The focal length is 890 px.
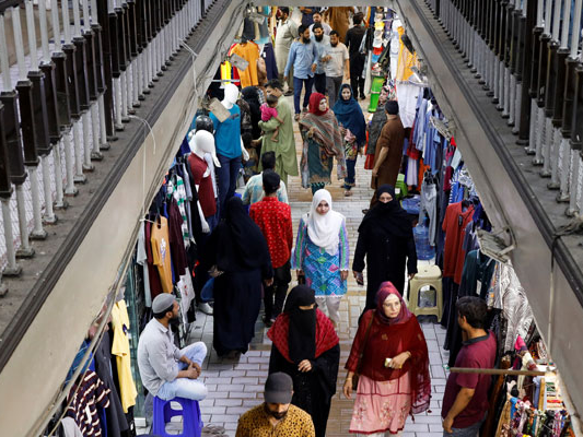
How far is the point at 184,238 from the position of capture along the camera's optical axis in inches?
305

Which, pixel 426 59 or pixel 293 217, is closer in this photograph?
pixel 426 59

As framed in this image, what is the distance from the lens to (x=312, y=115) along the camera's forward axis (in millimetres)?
10693

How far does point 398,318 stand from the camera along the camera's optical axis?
605 cm

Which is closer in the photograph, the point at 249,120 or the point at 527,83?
the point at 527,83

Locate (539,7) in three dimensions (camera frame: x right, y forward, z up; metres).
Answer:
(1.11, 3.97, 0.95)

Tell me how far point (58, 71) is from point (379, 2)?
6.89 metres

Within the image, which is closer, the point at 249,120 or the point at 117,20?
the point at 117,20

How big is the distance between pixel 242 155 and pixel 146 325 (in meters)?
4.31

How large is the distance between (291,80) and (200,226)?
936cm

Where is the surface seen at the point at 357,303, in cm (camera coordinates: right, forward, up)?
(66, 904, -86)

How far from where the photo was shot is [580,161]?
347cm

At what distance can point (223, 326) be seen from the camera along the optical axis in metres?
7.72

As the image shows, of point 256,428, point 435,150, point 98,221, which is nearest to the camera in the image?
point 98,221

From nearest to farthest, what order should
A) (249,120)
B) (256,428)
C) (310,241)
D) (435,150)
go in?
1. (256,428)
2. (310,241)
3. (435,150)
4. (249,120)

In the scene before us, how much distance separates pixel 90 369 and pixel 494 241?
2552 millimetres

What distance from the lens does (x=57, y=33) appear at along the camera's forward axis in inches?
140

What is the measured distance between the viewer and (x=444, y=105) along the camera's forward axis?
6352 millimetres

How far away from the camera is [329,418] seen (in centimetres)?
707

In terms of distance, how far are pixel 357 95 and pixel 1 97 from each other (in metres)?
14.4

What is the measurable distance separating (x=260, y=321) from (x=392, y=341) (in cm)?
281

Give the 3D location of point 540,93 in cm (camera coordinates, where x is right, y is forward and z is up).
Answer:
(107, 383, 54)

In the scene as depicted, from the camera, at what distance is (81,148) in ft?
13.1
